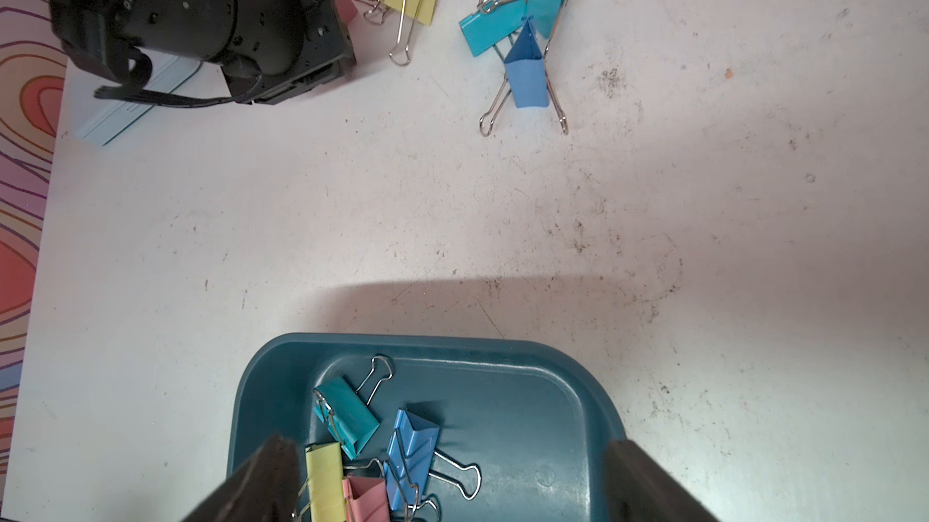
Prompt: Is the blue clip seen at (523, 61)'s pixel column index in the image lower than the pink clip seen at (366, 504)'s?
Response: no

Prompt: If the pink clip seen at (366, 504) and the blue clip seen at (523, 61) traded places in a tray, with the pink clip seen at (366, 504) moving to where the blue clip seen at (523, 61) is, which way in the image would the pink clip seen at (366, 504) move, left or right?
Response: right

